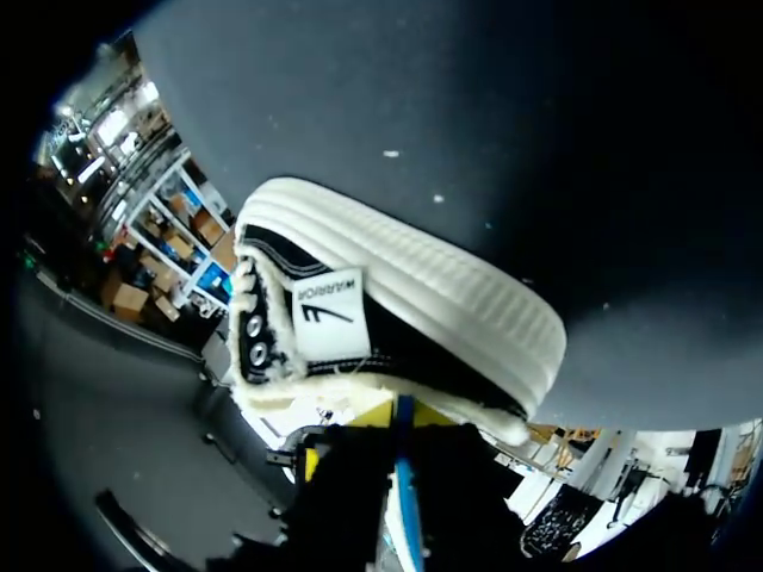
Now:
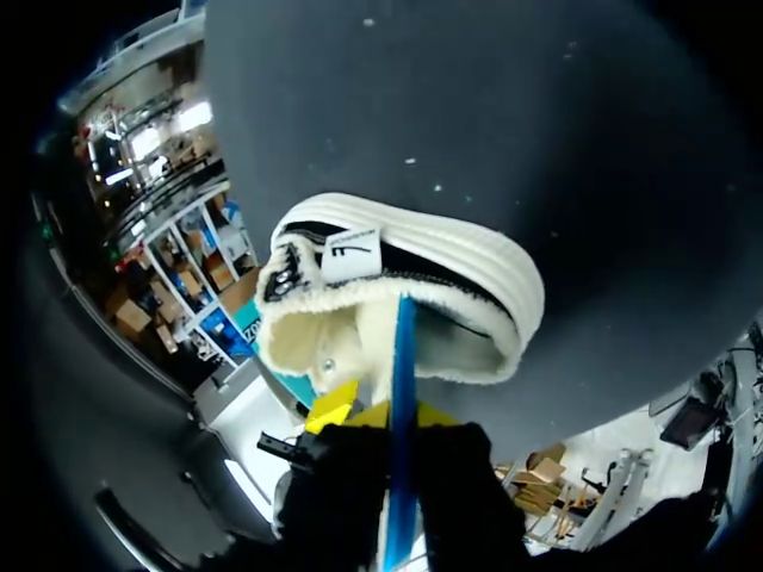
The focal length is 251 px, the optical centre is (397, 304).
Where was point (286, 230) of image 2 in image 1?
[246, 236]
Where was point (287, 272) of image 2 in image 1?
[257, 319]
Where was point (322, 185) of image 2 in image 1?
[281, 169]
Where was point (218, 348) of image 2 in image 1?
[219, 302]
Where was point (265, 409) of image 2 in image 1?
hidden
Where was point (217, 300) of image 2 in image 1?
[210, 256]
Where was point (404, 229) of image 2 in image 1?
[391, 270]
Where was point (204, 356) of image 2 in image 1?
[206, 314]
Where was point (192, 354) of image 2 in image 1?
[194, 315]
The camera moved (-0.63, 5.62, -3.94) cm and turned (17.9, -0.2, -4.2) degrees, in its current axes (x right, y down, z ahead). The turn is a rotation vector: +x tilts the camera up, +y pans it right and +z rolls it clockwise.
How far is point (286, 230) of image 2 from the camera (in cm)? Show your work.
Match in image 1: (246, 236)
Lens distortion: too large to triangulate
Estimated depth ≈ 19.5 cm
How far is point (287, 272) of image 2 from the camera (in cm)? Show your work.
Match in image 1: (257, 319)
Lens distortion: too large to triangulate
Estimated depth ≈ 14.7 cm
